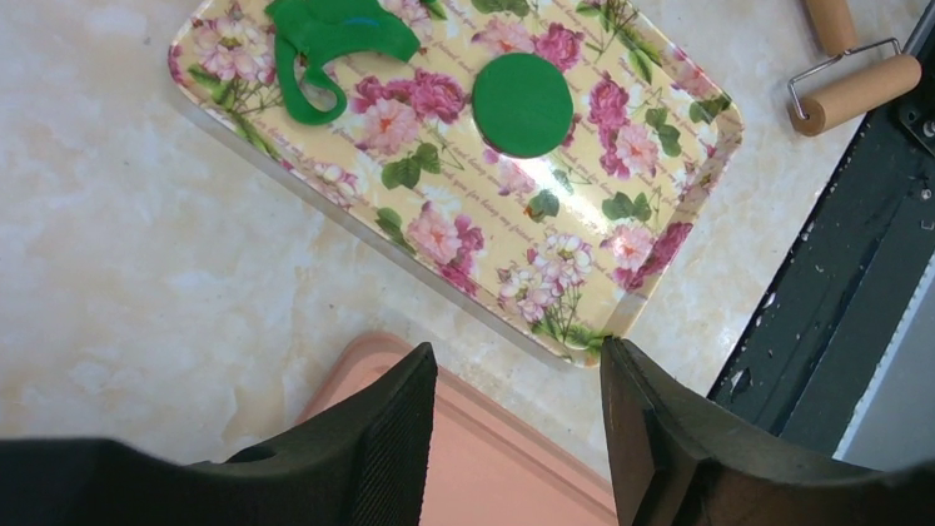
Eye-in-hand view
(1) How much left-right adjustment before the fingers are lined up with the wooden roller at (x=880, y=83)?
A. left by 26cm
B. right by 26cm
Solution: B.
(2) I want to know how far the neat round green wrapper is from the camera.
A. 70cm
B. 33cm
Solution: B.
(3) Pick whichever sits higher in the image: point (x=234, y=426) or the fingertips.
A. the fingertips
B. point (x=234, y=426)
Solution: A.
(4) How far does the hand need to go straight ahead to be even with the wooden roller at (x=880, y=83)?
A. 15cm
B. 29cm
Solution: B.
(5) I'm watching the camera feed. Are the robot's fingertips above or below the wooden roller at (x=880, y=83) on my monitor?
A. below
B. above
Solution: A.
